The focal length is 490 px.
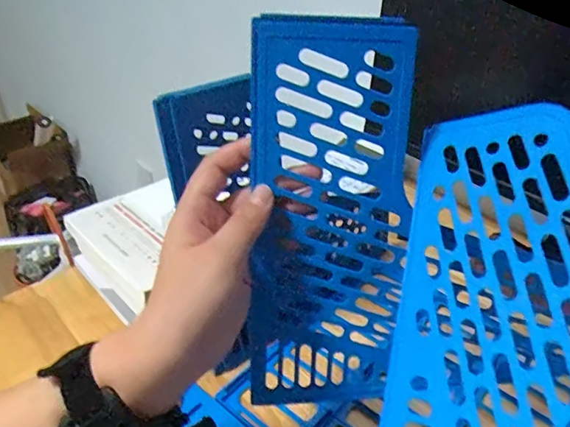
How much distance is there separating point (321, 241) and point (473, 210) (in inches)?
3.59

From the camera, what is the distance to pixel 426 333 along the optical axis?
0.26 meters

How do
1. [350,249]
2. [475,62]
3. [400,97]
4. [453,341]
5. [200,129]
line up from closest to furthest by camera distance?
[453,341] → [400,97] → [350,249] → [200,129] → [475,62]

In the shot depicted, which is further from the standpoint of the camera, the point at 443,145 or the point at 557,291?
the point at 443,145

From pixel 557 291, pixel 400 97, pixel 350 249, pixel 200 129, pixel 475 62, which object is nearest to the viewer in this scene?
pixel 557 291

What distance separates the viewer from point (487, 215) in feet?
0.86

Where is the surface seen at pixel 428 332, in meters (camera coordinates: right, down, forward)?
(0.077, 0.064, 0.263)

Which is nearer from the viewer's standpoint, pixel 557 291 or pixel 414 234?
pixel 557 291

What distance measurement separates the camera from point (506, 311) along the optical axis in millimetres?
242

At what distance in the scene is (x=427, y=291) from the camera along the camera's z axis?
27.2 centimetres

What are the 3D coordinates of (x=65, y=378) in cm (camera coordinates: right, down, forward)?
(-11.9, 8.9, 26.5)

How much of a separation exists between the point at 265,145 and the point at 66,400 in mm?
177

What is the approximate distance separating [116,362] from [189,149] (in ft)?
0.54

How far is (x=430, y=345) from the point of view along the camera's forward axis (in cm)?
26.1

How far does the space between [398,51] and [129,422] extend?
10.10 inches

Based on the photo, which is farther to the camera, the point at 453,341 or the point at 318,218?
the point at 318,218

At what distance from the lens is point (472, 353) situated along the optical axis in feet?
0.80

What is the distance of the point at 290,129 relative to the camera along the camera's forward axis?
0.938 ft

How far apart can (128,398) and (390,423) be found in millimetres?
140

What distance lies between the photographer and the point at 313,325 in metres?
0.33

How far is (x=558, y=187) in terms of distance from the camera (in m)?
0.24

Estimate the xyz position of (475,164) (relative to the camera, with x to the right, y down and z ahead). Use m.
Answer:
(0.109, -0.028, 0.282)

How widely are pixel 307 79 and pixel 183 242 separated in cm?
11.4
